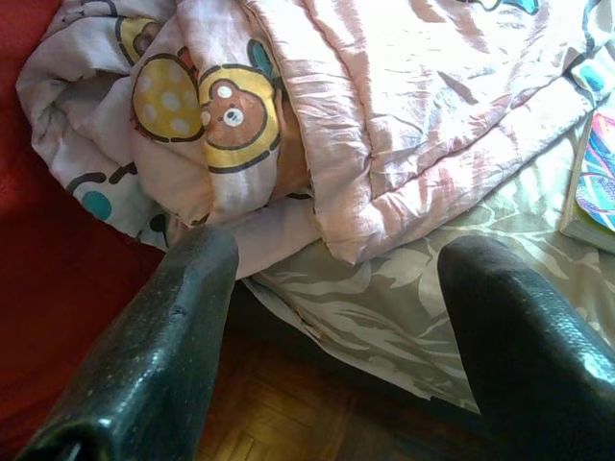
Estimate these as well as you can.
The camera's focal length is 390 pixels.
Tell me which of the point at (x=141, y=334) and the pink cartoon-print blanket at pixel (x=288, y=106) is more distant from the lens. The pink cartoon-print blanket at pixel (x=288, y=106).
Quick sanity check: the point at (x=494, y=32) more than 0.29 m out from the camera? Yes.
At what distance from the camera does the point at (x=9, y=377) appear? 0.416 m.
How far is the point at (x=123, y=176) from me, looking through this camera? 0.330 m.
